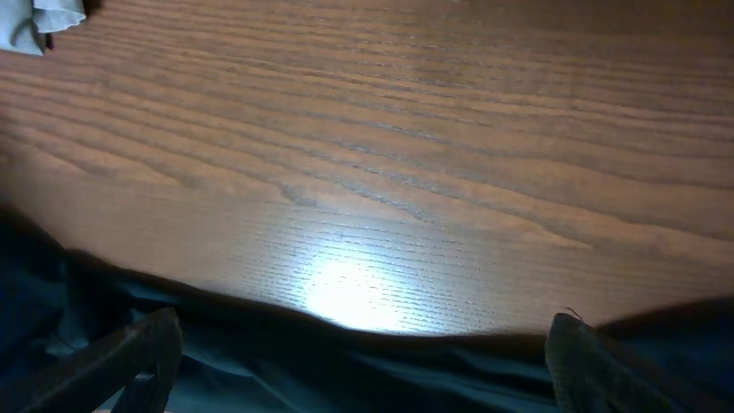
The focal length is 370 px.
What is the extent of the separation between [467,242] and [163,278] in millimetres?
238

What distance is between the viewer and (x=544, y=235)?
0.24 meters

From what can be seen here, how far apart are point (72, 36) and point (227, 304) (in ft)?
0.76

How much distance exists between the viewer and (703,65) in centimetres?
20.7

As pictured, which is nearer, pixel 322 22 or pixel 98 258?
pixel 322 22

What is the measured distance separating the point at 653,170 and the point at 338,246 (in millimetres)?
202

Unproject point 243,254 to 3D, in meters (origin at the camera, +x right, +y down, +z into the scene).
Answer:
(-0.090, 0.037, 0.280)

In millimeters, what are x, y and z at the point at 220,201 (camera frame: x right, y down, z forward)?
(-106, -3, 276)

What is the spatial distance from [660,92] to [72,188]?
0.42 meters

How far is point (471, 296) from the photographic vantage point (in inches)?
10.01

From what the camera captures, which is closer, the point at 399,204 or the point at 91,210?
the point at 399,204

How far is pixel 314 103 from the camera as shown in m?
0.25

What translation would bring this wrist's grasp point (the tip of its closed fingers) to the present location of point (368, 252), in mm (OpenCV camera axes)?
(4, -1, 167)

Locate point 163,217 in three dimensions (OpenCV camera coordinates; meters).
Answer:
(-0.155, 0.010, 0.288)

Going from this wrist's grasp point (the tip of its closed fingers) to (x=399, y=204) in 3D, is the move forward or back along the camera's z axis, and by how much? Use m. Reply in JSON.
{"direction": "forward", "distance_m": 0.158}

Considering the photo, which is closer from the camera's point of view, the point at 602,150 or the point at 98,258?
the point at 602,150

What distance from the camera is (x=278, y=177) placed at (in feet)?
0.87

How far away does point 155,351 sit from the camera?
0.08 m

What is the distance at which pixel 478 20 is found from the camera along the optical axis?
0.735 feet

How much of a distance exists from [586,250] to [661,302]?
56mm

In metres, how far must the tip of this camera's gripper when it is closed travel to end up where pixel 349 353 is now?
0.20

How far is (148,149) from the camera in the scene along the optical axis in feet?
0.92

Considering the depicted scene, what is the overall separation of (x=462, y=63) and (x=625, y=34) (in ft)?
0.30

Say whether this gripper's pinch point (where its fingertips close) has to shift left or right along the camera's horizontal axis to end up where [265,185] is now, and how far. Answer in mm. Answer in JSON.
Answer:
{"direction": "left", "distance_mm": 70}

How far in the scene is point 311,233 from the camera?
0.27m
